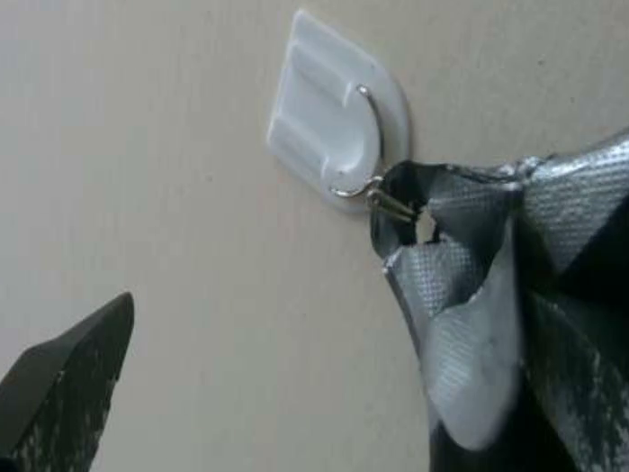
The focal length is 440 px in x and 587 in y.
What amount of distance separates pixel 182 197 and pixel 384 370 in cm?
10.8

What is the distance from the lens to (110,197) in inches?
9.51

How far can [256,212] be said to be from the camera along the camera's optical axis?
17.4 centimetres

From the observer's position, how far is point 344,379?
17.2 centimetres

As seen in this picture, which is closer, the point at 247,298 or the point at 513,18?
the point at 513,18

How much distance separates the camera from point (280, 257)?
0.569 feet

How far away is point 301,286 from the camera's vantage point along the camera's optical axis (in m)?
0.172

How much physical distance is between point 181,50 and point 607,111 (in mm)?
146

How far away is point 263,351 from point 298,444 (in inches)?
1.42

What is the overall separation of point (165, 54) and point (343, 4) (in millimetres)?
89

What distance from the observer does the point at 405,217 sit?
0.132 metres

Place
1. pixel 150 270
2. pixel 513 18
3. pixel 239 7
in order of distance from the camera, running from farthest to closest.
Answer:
pixel 150 270 → pixel 239 7 → pixel 513 18

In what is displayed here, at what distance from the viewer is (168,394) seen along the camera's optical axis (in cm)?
25.3

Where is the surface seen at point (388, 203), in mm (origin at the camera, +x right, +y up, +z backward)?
(22, 7, -134)

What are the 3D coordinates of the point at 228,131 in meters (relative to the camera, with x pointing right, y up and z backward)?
(-0.035, 0.031, -0.173)

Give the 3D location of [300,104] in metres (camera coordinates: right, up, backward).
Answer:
(-0.005, 0.033, -0.149)

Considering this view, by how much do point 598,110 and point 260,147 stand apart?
10.3cm

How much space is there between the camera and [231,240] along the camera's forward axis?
0.613ft

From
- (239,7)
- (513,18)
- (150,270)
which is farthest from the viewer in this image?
(150,270)

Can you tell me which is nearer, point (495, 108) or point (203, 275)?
point (495, 108)

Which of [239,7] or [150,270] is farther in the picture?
[150,270]

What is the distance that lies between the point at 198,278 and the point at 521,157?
144 mm

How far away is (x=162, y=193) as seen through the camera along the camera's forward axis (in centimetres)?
20.9
